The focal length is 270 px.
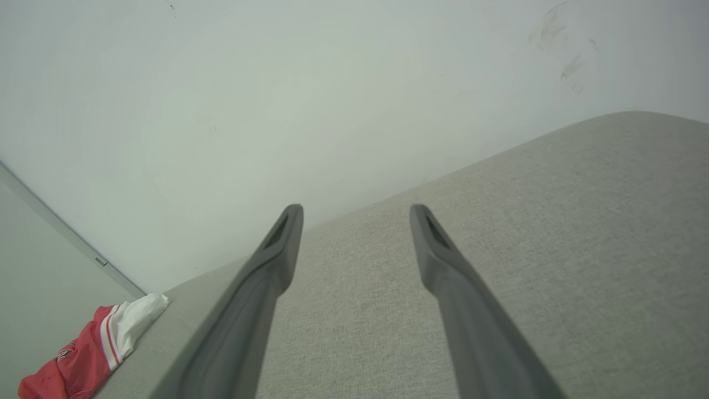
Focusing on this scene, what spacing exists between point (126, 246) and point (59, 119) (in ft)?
1.354

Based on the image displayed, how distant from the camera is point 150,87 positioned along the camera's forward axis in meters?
0.612

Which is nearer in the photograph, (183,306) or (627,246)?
(627,246)

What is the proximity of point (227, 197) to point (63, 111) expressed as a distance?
1.513ft

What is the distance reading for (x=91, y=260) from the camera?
2.809ft

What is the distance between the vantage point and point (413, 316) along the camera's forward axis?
24.7 centimetres

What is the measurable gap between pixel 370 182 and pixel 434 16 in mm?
362

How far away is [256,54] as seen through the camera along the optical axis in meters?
0.560

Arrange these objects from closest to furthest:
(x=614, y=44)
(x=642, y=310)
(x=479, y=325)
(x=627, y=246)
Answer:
(x=479, y=325)
(x=642, y=310)
(x=627, y=246)
(x=614, y=44)

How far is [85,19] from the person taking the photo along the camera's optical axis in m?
0.551

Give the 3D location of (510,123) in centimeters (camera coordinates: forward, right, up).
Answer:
(57.4, 33.7, 15.7)

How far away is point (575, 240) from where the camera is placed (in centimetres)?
23.6

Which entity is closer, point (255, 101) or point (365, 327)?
point (365, 327)

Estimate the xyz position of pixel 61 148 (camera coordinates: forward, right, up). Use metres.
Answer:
(0.707, -0.803, 0.132)

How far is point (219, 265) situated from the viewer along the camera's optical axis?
0.858 metres

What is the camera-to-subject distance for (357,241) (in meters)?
0.394

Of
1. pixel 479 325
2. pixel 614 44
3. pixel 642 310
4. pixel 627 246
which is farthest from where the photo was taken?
pixel 614 44

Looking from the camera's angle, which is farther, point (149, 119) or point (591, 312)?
point (149, 119)

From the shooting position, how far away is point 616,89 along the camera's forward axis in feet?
1.717

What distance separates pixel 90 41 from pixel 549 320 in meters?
0.933

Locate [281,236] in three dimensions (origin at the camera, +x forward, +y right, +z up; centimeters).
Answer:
(9.1, -2.4, -1.4)

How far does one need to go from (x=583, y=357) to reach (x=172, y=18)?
0.796 metres

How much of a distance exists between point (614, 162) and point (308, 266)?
39.8 cm
